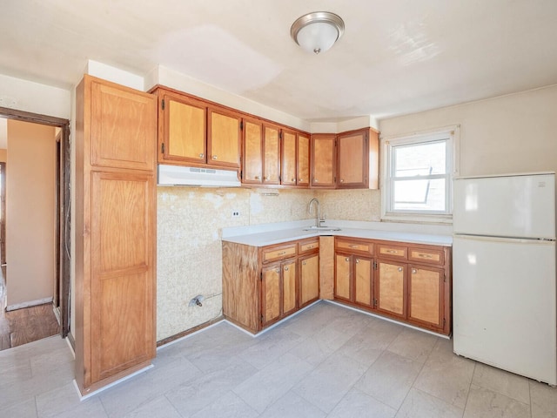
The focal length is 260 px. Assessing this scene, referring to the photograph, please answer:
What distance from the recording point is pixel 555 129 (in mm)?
2512

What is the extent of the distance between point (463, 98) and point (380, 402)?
3.10 metres

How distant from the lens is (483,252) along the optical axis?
7.22ft

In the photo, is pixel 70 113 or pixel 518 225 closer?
pixel 518 225

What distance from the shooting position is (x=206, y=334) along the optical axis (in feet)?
8.83

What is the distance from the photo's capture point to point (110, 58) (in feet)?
6.78

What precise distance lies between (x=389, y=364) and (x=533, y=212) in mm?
1680

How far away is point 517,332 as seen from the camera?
2061 mm

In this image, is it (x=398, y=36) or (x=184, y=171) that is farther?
(x=184, y=171)

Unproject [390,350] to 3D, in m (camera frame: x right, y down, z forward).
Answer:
(1.05, 1.33, 2.42)

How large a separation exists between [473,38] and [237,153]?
2125 millimetres

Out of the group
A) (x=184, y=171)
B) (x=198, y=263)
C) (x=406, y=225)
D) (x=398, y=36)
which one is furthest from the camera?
(x=406, y=225)

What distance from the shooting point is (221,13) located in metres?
1.54

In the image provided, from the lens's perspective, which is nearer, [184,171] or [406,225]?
[184,171]

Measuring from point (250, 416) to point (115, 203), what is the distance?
1.78 metres

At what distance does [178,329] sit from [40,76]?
2.65 metres

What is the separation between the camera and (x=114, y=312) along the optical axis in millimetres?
1972

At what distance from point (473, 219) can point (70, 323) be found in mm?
4044

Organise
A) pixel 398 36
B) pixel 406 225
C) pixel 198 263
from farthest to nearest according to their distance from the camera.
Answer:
1. pixel 406 225
2. pixel 198 263
3. pixel 398 36

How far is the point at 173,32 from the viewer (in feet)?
5.67

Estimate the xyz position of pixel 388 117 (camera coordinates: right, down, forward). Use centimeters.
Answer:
(150, -125, 350)

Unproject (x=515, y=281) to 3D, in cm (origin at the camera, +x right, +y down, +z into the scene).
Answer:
(191, 58, 206)

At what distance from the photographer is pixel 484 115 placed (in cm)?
288
